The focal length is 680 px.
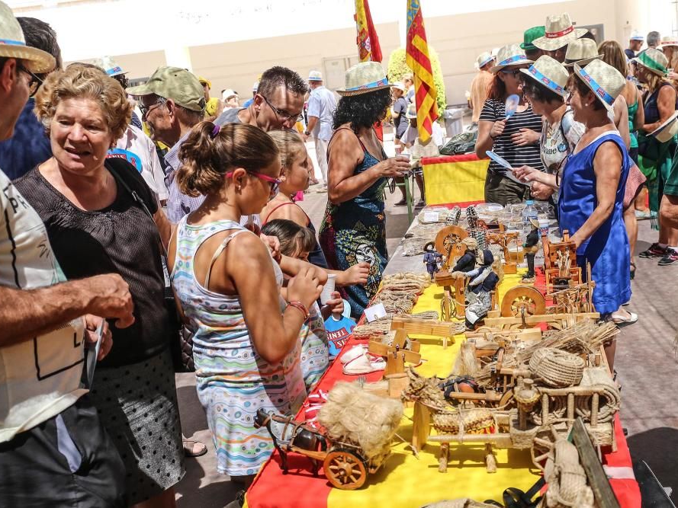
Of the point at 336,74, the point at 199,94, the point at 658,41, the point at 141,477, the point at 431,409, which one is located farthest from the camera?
the point at 336,74

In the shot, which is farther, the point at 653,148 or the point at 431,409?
the point at 653,148

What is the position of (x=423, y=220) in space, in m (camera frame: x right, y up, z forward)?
(0.68, 0.27, 5.41)

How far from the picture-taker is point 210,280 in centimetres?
206

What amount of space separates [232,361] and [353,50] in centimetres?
2127

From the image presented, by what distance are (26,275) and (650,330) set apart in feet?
14.3

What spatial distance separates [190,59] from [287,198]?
2087 cm

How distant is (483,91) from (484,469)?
20.2 feet

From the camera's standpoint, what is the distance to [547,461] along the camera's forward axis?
1.49m

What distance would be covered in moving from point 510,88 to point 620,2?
17.9m

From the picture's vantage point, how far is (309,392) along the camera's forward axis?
2.58 m

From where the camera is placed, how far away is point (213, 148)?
2130 millimetres

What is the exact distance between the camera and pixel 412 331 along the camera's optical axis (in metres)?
2.69

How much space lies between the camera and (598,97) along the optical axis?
10.6 ft

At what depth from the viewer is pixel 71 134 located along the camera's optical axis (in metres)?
2.09

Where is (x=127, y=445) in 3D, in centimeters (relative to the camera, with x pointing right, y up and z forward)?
(-70, -63, 221)

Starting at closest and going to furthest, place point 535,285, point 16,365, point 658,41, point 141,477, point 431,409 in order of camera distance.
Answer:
point 16,365 < point 431,409 < point 141,477 < point 535,285 < point 658,41

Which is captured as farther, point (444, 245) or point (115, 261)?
point (444, 245)

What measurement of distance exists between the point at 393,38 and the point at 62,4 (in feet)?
35.4

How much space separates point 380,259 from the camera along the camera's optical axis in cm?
413

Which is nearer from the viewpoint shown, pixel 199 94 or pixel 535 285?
pixel 535 285

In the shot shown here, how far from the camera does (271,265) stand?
2051mm

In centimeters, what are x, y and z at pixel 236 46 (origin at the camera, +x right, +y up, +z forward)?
(-349, 705, 2277)
